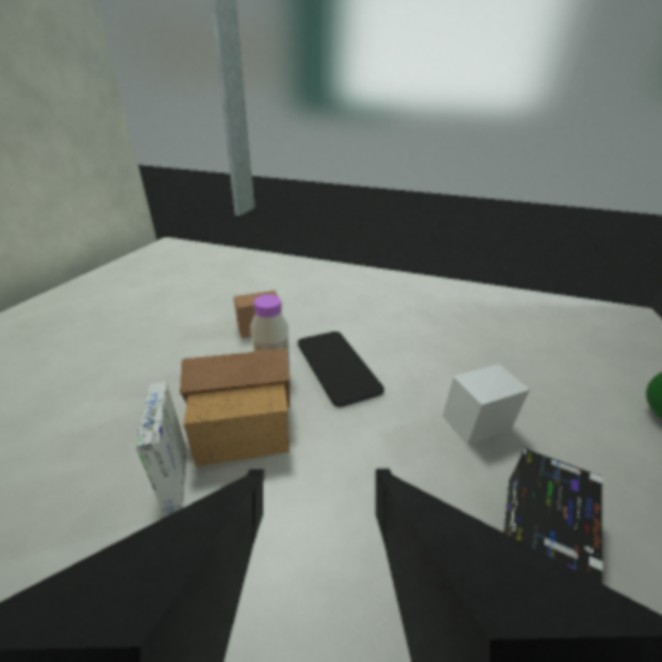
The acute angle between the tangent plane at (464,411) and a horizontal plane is 90°.
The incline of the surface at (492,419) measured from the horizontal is 90°.
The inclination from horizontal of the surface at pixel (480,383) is 0°.
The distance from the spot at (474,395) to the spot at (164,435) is 28.3 cm.
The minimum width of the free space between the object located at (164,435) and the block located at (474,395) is 27.8 cm.
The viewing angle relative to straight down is 57°.
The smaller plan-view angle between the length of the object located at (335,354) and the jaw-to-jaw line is 68°.
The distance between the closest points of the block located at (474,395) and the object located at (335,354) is 7.2 cm.
